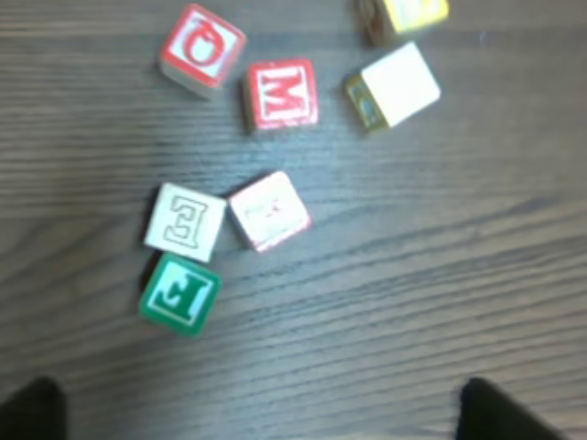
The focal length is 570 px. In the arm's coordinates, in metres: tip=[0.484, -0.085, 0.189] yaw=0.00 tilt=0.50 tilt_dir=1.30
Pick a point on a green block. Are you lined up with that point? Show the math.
Green block: at (177, 297)
Spot straight below the gripper: (198, 291)
Error right in the image ≈ -0.009 m
Error up in the image ≈ -0.003 m
Image right, in the arm's axes = (cos(yaw), sin(yaw)) = (cos(0.00), sin(0.00)) = (1.000, 0.000)
Image up, in the arm's axes = (-sin(yaw), cos(yaw)) = (0.000, 1.000)
Move = error right × image right + error up × image up = -0.009 × (1.000, 0.000) + (-0.003) × (0.000, 1.000) = (-0.009, -0.003) m
Goal = tip + move = (0.484, -0.085) + (-0.009, -0.003) = (0.475, -0.088) m
Length of the move = √((-0.009)² + (-0.003)²) = 0.009 m
Lined up (within 0.02 m)? 0.009 < 0.02, so yes
